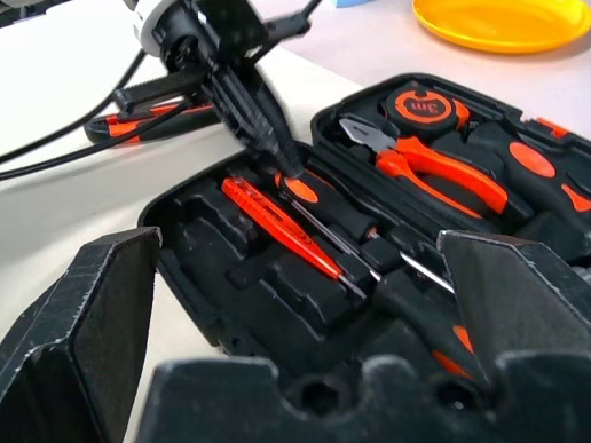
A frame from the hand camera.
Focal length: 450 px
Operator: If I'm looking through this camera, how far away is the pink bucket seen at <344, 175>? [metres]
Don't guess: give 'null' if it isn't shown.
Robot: null
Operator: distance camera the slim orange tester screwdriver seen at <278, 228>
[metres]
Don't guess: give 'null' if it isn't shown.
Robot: 0.277 meters
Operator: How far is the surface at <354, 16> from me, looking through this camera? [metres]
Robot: 0.563 meters
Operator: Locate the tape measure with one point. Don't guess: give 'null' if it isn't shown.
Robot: <419, 107>
